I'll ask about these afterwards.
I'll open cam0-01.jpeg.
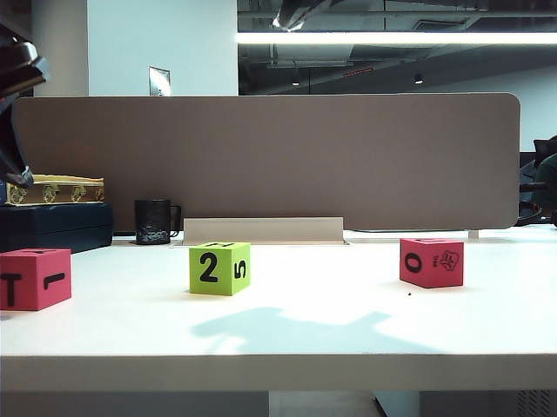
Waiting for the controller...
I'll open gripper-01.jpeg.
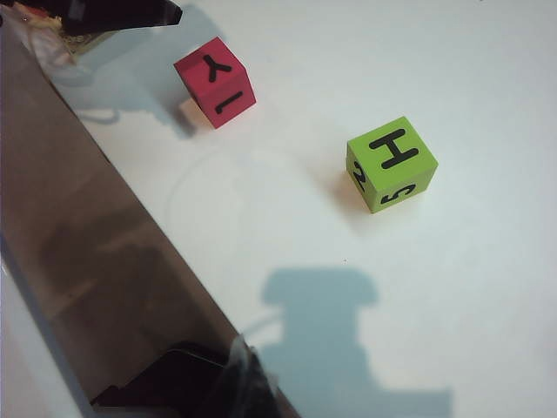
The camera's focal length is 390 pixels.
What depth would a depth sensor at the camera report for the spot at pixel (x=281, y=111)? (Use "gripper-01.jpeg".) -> Approx. 39.7 cm
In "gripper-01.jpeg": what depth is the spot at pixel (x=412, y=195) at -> Approx. 34.2 cm
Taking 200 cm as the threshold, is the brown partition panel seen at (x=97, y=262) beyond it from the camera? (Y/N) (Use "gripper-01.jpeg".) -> N
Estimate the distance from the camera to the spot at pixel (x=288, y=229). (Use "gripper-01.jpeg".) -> Approx. 35.0 cm
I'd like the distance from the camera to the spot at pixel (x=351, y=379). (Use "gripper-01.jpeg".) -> Approx. 30.0 cm
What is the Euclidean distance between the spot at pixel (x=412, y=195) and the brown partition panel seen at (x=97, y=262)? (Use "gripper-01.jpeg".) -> Approx. 109.0 cm
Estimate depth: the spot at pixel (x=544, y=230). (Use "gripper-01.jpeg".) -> Approx. 32.1 cm
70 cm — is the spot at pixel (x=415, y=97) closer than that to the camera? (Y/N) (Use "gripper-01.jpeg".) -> Y
